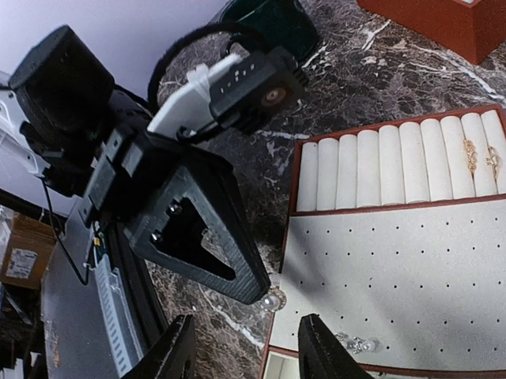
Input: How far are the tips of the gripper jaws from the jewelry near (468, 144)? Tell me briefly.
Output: 15.5 cm in a straight line.
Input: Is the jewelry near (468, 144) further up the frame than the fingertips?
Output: Yes.
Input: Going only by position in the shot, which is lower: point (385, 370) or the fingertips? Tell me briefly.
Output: Point (385, 370) is lower in the shot.
